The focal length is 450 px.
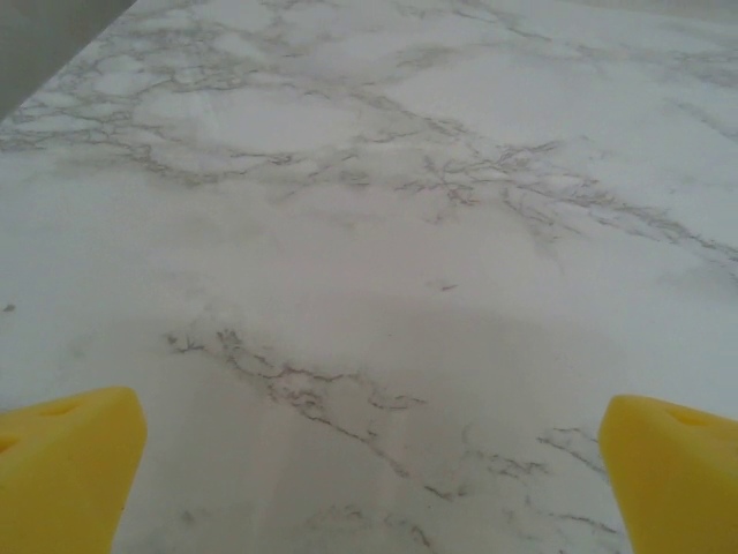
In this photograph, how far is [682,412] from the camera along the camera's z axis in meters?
0.082

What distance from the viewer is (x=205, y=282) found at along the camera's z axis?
0.603 ft

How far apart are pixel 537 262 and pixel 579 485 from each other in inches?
3.53

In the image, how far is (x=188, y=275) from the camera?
7.31 inches

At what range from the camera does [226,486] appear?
141 millimetres

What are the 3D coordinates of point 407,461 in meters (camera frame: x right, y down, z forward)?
(0.014, 0.060, 0.147)

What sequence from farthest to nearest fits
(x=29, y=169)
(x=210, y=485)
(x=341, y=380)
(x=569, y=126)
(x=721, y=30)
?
(x=721, y=30) > (x=569, y=126) > (x=29, y=169) > (x=341, y=380) > (x=210, y=485)

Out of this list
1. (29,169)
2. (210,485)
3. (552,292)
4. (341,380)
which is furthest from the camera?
(29,169)

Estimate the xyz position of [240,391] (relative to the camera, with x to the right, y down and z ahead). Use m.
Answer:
(-0.044, 0.040, 0.159)

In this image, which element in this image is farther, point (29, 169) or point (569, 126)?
point (569, 126)

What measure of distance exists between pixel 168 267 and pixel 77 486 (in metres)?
0.122

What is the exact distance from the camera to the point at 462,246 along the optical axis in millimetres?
200

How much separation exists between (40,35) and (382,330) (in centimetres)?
33.7

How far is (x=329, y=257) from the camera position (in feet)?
0.633

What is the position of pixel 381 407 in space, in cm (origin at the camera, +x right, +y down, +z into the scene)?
(0.5, 4.6, 15.7)

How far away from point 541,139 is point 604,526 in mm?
186

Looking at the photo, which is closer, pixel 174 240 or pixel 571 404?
pixel 571 404

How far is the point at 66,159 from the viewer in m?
0.221

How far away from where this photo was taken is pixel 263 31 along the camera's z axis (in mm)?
297

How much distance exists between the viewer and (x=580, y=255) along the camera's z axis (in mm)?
199

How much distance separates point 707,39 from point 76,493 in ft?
1.394

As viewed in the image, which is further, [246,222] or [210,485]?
[246,222]

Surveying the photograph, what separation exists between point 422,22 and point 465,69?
0.204 ft
